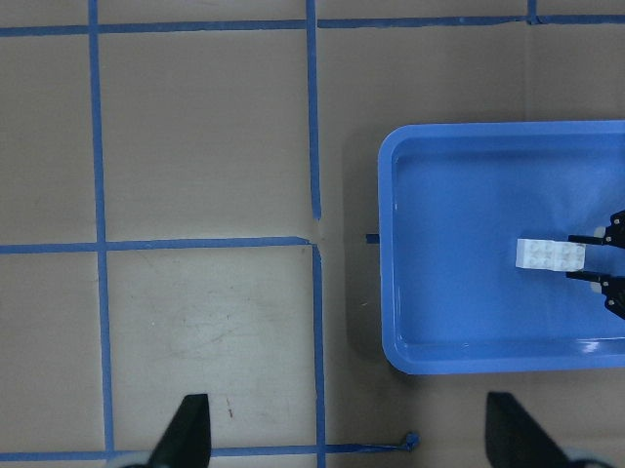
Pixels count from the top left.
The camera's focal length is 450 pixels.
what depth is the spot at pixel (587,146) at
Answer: approximately 503 mm
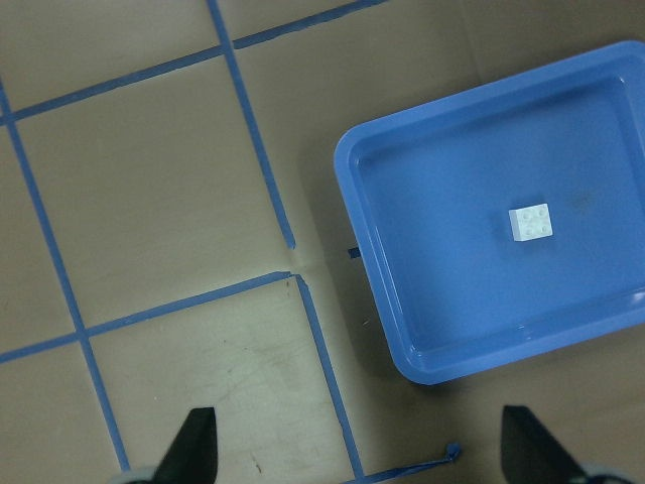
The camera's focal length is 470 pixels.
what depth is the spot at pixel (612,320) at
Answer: approximately 460 mm
